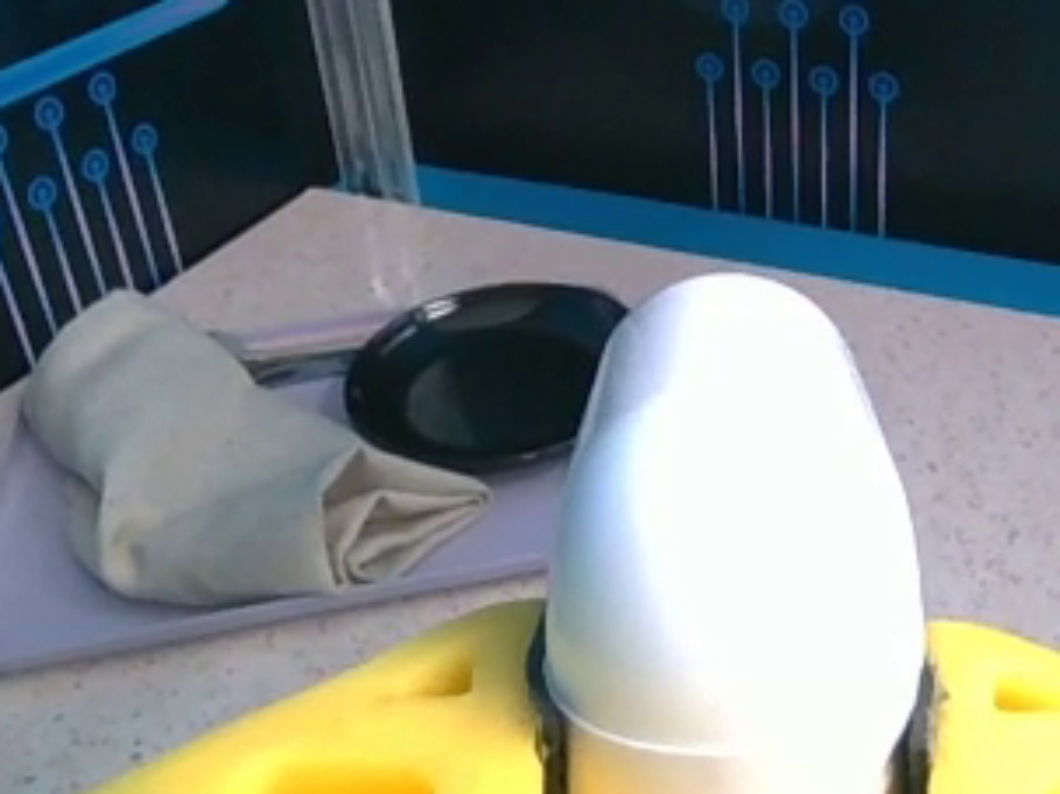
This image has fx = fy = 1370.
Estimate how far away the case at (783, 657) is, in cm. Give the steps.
Physical size ≈ 2.1 cm
Edge pixels: (543, 657), (925, 657)
Size in the image = 925 - 543 = 382 px
Distance from the camera = focal length · physical size / size in the image = 1370 · 2.1 / 382 = 7.5 cm
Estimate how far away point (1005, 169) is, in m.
0.78
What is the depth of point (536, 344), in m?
0.69
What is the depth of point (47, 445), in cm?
63.5
